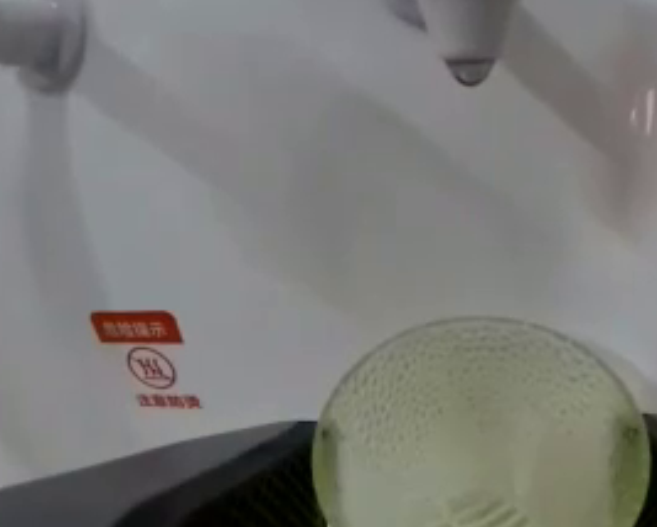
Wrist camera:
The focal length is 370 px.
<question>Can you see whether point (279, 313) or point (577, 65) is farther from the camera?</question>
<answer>Point (279, 313).</answer>
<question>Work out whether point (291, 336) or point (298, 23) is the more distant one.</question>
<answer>Point (291, 336).</answer>
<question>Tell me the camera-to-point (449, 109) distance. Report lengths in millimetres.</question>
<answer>88 millimeters.</answer>
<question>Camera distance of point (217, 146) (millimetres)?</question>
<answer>102 millimeters.</answer>
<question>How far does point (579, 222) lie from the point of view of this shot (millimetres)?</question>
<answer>92 millimeters.</answer>
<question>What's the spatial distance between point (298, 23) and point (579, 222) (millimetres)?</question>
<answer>97 millimeters.</answer>
